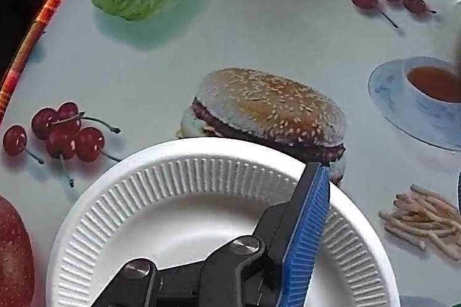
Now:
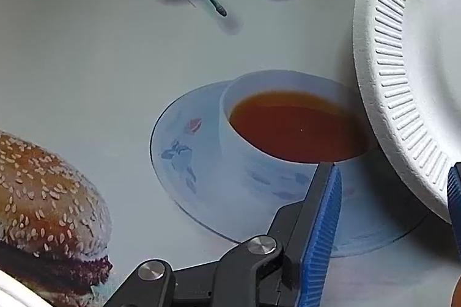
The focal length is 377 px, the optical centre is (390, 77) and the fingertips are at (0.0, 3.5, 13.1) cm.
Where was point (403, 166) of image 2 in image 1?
out of view
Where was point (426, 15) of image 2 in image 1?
out of view
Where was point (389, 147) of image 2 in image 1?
out of view
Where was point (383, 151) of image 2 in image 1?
out of view
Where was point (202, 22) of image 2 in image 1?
[386, 29]
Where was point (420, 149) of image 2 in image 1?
out of view
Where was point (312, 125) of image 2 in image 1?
[446, 84]
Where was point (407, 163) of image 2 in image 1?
out of view
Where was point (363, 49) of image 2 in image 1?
out of view
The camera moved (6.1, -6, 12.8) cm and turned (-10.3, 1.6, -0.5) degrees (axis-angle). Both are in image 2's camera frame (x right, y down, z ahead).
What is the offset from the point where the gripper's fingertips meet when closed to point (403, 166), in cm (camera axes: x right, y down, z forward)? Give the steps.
Match in image 1: out of view, so can't triangulate
Depth by eye ~ 13.5 cm
Right of the camera = (x - centre x) * depth / focal length = (403 - 390) * 13.5 / 377 = 0.5 cm
Down from the camera = (y - centre y) * depth / focal length = (166 - 77) * 13.5 / 377 = 3.2 cm
From the fingertips = (right, down, depth) - fingertips = (0.5, 3.2, 13.5) - (0.0, 3.5, 13.1) = (0.5, -0.3, 0.4) cm
Between the fingers? yes
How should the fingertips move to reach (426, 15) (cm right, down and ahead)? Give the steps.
Match in image 1: out of view, so can't triangulate
Depth by eye ~ 16.8 cm
Right of the camera = (x - centre x) * depth / focal length = (426 - 390) * 16.8 / 377 = 1.6 cm
Down from the camera = (y - centre y) * depth / focal length = (15 - 77) * 16.8 / 377 = -2.8 cm
From the fingertips = (right, down, depth) - fingertips = (1.6, -2.8, 16.8) - (0.0, 3.5, 13.1) = (1.6, -6.3, 3.7) cm
Between the fingers? no
